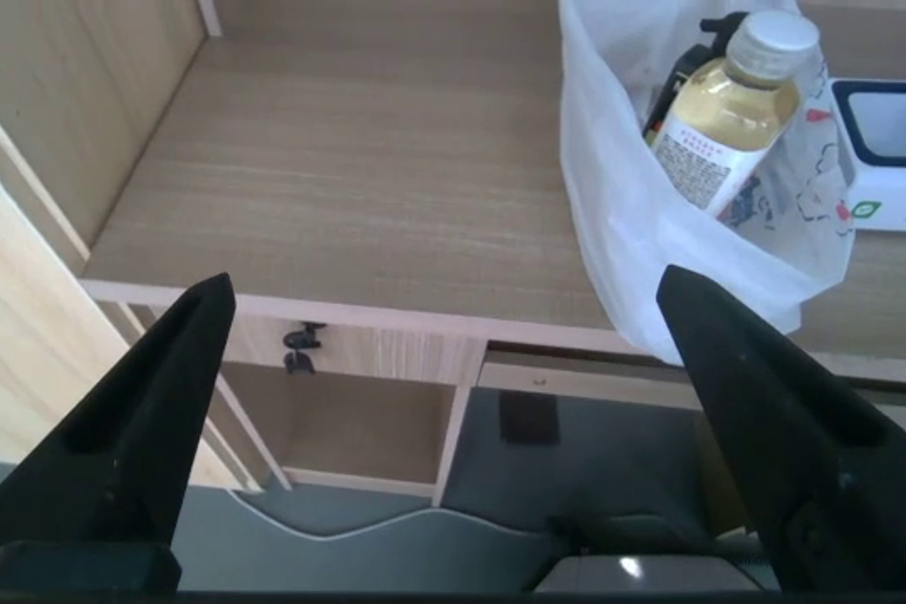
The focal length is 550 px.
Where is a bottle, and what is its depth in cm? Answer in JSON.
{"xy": [737, 101], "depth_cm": 31.1}
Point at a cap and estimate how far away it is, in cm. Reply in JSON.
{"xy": [774, 41], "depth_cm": 28.6}
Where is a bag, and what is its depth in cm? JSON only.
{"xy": [725, 252], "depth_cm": 30.3}
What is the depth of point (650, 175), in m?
0.33
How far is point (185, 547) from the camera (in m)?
0.99
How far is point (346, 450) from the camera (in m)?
0.94
